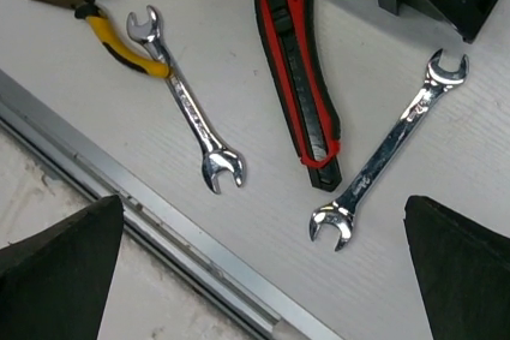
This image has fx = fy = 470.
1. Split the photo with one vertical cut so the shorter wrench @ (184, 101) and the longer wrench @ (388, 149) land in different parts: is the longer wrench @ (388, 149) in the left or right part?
right
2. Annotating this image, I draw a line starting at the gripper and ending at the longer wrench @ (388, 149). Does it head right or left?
right
